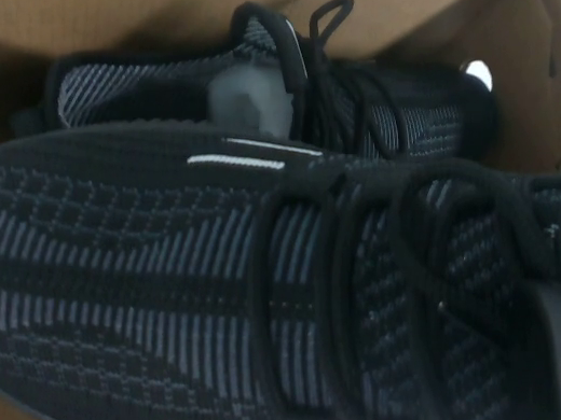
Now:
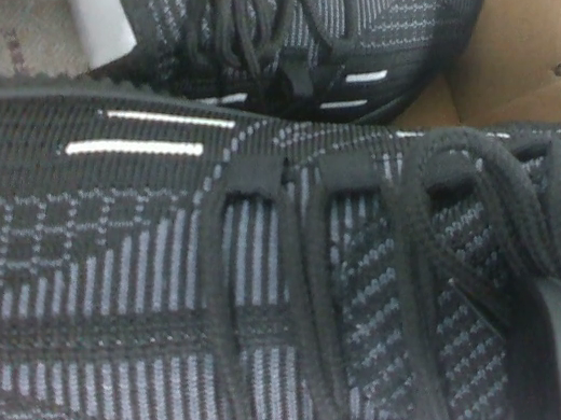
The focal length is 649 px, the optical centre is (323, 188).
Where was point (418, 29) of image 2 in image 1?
[450, 141]
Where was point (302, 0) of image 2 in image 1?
[370, 129]
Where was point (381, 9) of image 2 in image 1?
[423, 129]
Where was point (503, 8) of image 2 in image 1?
[513, 122]
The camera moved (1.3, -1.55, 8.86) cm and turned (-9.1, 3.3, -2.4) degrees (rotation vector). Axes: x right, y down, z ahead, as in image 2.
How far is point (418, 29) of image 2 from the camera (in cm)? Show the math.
Same point in image 1: (450, 141)
Lens distortion: small
Corrected for the turn = (450, 141) rotated by (9.1, -3.3, 2.4) degrees = (418, 41)
Disparity in y = 41 - 29 = 12 px
Pixels from centre = 41 - 188 = -147 px
Depth = (focal length × move down - pixels from centre × move ahead) / disparity = (649 × (-1.55) - (-147) × 8.86) / 12 = (-1005.95 - (-1302.42)) / 12 = 296.47 / 12 = 24.7 cm
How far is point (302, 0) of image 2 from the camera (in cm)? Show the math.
Same point in image 1: (370, 129)
Lens distortion: small
Corrected for the turn = (370, 129) rotated by (9.1, -3.3, 2.4) degrees = (338, 24)
Disparity in x = 338 - 302 = 36 px
Pixels from centre = 338 - 323 = 15 px
Depth = (focal length × move right - pixels from centre × move ahead) / disparity = (649 × 1.3 - 15 × 8.86) / 36 = (843.7 - 132.9) / 36 = 710.8 / 36 = 19.7 cm
